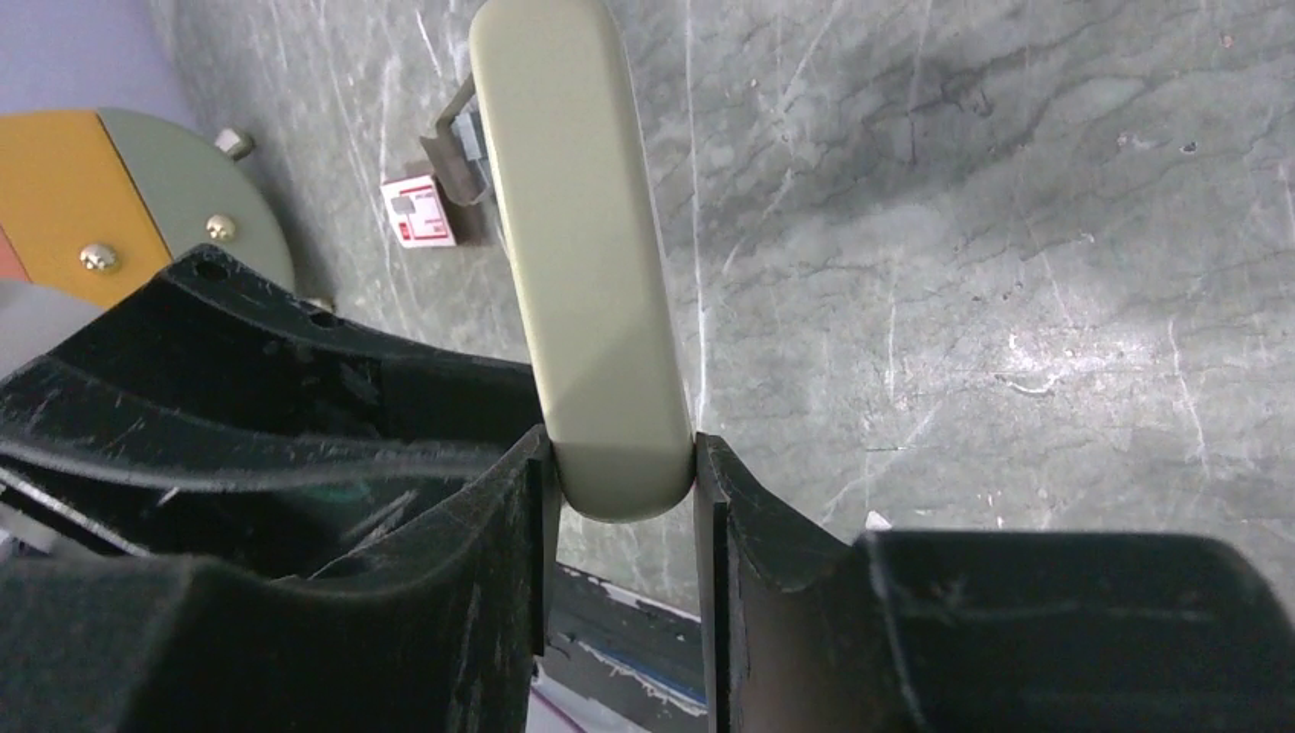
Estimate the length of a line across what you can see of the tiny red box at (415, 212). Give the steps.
Real size: about 3.7 cm
Endpoints: (404, 179), (428, 247)
Apparent size = sqrt((428 - 404)^2 + (247 - 179)^2) = 72 px
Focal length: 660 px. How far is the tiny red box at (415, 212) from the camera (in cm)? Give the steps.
Depth = focal length * real size / apparent size = 660 * 3.7 / 72 = 33.9 cm
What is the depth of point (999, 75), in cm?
14.9
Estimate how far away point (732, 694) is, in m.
0.093
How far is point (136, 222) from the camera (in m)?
0.484
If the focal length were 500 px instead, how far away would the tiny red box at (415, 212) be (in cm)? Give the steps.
Depth = focal length * real size / apparent size = 500 * 3.7 / 72 = 25.7 cm
